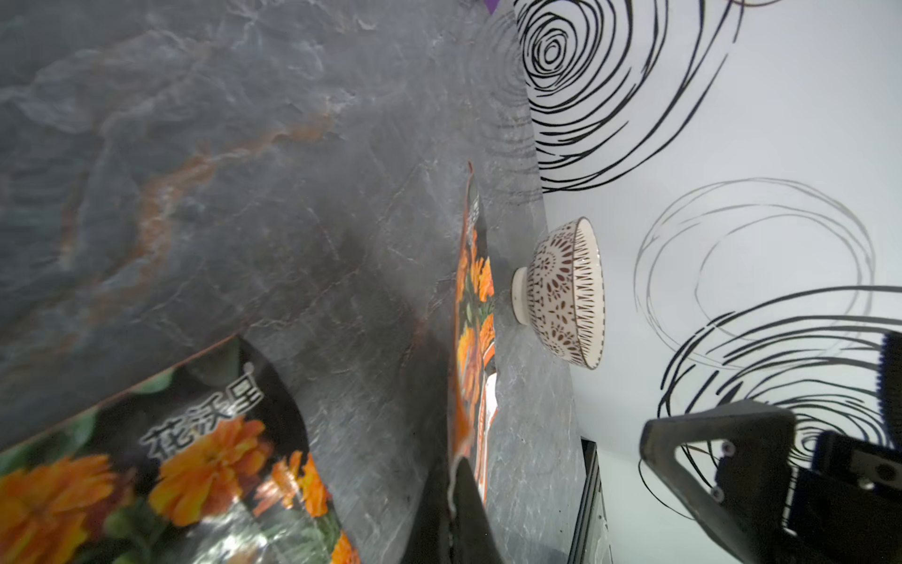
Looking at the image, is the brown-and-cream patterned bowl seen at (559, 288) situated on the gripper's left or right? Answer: right
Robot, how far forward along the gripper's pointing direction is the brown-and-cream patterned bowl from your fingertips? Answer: roughly 13 cm
